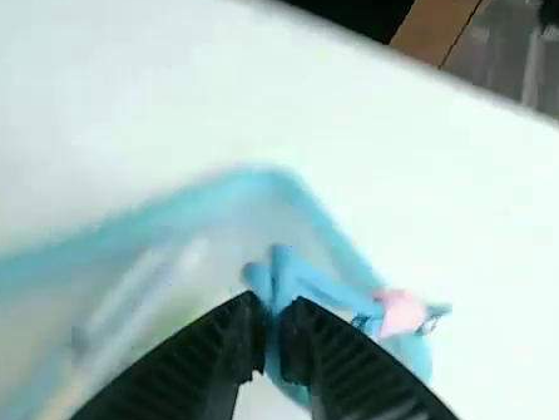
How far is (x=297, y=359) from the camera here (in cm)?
12.3

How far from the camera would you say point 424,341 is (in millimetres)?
269

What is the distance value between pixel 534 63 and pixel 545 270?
49.09 inches

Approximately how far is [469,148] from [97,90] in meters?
0.210

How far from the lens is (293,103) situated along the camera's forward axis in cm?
32.0

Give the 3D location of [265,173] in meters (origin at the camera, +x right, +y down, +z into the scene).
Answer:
(-0.007, -0.019, 0.295)

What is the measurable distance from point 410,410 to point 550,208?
10.59 inches

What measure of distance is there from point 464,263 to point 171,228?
15.3 centimetres

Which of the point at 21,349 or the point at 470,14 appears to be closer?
the point at 21,349

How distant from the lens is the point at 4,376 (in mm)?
229

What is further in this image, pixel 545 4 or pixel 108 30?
pixel 545 4

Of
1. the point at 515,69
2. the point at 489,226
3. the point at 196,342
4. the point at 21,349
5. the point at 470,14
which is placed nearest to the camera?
the point at 196,342

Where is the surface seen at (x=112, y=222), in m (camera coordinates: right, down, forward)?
(-0.078, 0.006, 0.267)

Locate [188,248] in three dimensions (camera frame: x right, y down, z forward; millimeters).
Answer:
(-43, 18, 268)

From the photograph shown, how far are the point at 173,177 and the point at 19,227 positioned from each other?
72 millimetres

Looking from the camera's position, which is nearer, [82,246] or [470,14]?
[82,246]

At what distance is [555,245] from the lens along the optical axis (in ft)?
1.028

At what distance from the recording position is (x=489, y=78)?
4.376ft

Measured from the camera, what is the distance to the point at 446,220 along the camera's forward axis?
30.6 cm

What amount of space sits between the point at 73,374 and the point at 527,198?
0.838 ft

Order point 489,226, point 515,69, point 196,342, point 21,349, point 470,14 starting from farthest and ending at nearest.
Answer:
1. point 515,69
2. point 470,14
3. point 489,226
4. point 21,349
5. point 196,342

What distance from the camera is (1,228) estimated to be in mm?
255

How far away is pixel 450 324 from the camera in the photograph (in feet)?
0.914
